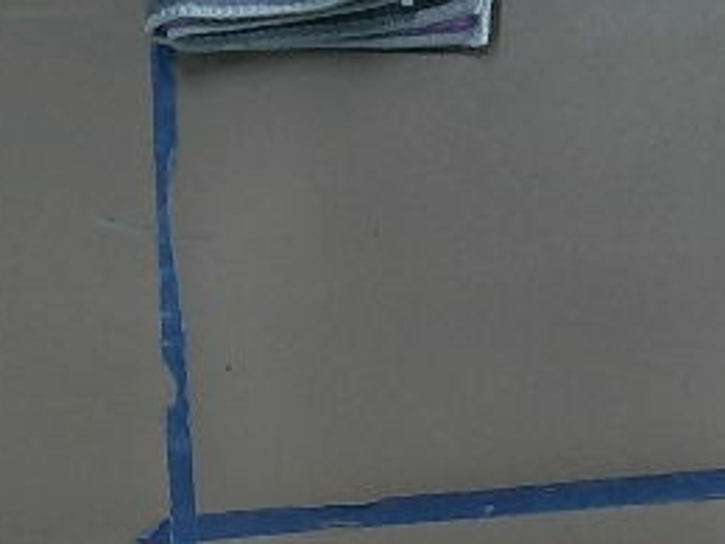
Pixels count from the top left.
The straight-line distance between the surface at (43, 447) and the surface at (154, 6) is 6.7 inches.
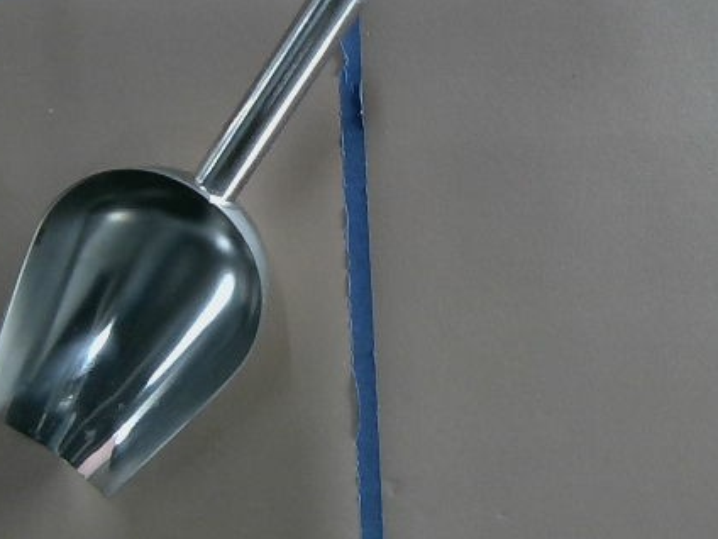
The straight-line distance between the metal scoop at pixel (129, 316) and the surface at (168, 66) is 4.3 inches.
